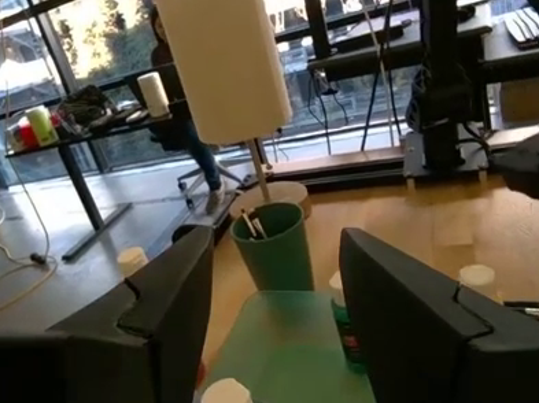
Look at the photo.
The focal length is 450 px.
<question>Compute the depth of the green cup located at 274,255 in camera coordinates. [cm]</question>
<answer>47.4 cm</answer>
